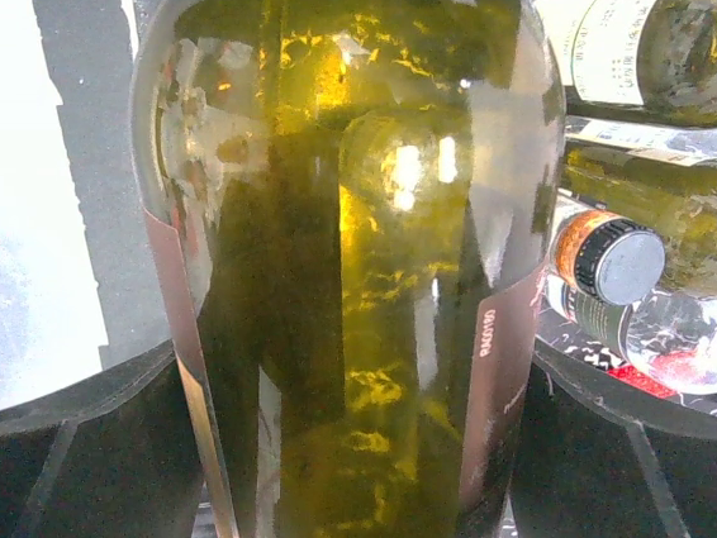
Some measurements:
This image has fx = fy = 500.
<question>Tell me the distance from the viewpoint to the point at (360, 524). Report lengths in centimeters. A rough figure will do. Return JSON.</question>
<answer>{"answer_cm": 8}</answer>
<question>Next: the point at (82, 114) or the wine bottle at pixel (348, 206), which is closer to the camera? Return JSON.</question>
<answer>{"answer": "wine bottle at pixel (348, 206)"}</answer>
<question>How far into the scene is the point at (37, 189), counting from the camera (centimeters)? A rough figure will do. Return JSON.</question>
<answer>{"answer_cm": 34}</answer>
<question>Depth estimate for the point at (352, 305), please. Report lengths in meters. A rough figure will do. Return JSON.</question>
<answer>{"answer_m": 0.07}</answer>
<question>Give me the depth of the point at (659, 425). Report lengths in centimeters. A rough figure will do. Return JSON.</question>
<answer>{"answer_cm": 7}</answer>
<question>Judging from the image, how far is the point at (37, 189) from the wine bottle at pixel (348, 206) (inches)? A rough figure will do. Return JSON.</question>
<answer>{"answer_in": 14}</answer>
